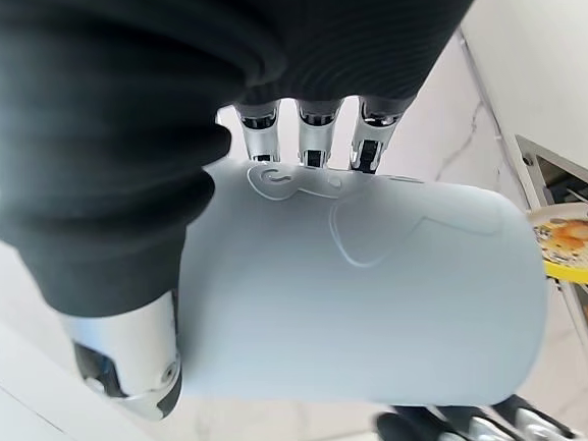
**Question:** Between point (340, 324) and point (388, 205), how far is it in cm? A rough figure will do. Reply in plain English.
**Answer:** 4 cm or so.

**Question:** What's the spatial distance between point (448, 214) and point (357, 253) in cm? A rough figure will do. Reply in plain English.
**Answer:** About 4 cm.

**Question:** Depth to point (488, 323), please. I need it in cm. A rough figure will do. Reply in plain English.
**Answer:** Around 11 cm.

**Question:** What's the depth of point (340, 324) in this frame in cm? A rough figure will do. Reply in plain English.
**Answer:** It's 11 cm away.

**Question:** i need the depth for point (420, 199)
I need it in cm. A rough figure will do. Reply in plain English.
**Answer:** Around 12 cm.

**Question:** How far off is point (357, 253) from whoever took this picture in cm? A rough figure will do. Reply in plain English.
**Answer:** About 11 cm.

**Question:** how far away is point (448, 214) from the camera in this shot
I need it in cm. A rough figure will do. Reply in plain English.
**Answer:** Roughly 12 cm from the viewpoint.

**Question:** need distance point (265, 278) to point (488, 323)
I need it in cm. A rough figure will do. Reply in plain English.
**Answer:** Estimated: 8 cm.

